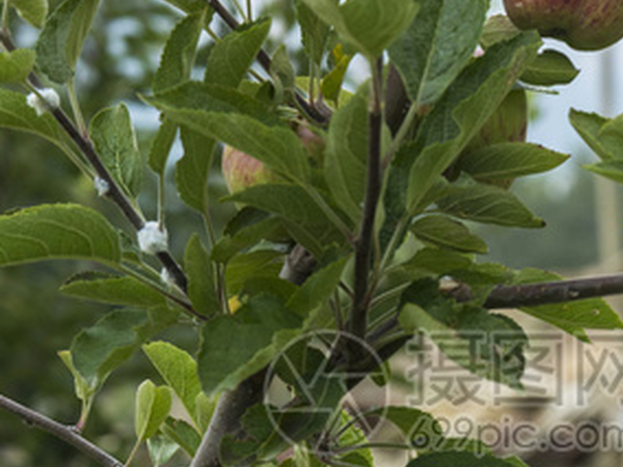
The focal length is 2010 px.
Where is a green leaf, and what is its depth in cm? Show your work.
Location: (459, 117)
Opposite edges: (402, 194), (525, 33)
Span in pixels = √((525 − 402)² + (194 − 33)²) = 203 px
Actual span ≈ 8.4 cm
Depth = focal length × actual span / span in pixels = 2010 × 8.4 / 203 = 83.2 cm
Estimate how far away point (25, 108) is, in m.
0.889
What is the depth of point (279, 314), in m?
0.834
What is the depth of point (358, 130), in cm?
82.1
